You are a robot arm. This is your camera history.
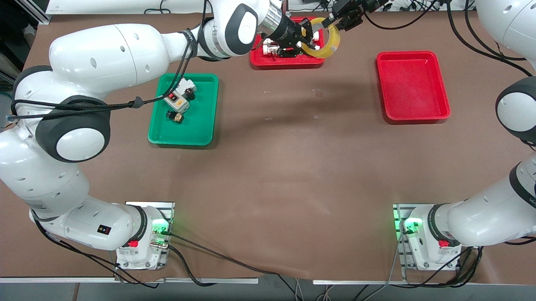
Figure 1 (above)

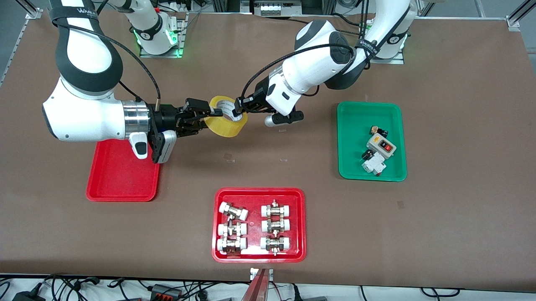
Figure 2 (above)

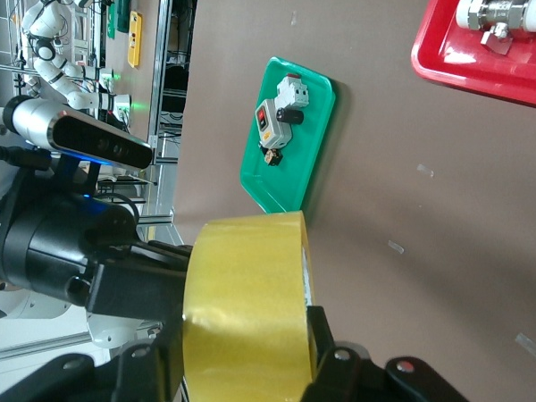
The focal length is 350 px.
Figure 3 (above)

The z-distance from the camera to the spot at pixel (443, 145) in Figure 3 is 18 in.
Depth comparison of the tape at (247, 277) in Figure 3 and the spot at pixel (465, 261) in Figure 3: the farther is the spot at pixel (465, 261) in Figure 3.
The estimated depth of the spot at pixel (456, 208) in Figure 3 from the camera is 18 in.
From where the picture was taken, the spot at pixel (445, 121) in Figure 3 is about 18 in away.
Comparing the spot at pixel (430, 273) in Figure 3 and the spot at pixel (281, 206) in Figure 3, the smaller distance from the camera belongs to the spot at pixel (430, 273) in Figure 3.
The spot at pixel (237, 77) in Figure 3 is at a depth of 40 in.
